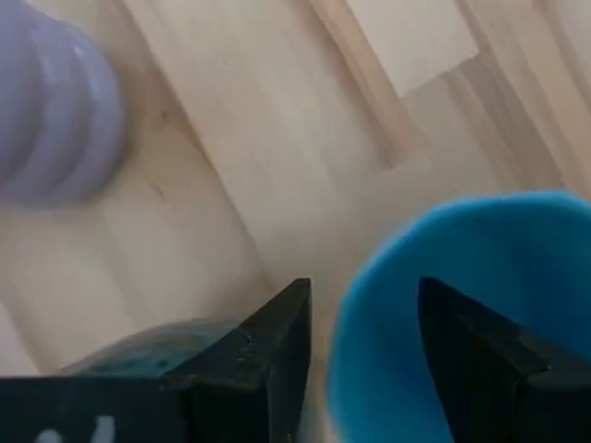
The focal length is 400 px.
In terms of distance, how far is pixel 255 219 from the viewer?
19.7 centimetres

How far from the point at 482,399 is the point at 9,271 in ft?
0.80

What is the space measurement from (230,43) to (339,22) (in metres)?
0.05

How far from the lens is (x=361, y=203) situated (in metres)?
0.19

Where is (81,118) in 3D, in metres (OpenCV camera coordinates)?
(-0.086, -0.042, 0.169)

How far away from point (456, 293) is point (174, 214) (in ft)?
0.50

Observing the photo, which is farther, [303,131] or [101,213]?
[101,213]

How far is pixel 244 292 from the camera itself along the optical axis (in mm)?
200

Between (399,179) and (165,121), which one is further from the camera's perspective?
(165,121)

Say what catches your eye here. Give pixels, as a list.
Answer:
- blue mug (521, 308)

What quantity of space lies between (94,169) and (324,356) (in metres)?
0.14

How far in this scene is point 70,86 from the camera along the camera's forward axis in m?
0.16

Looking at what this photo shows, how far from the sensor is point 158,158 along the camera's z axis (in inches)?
8.09

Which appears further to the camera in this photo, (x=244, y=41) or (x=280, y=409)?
(x=244, y=41)

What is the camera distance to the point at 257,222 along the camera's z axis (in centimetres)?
19.7

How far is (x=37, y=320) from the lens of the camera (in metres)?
0.22

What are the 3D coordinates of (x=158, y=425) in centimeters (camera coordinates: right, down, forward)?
(-1.2, 1.8, 3.7)

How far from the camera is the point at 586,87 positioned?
0.535ft
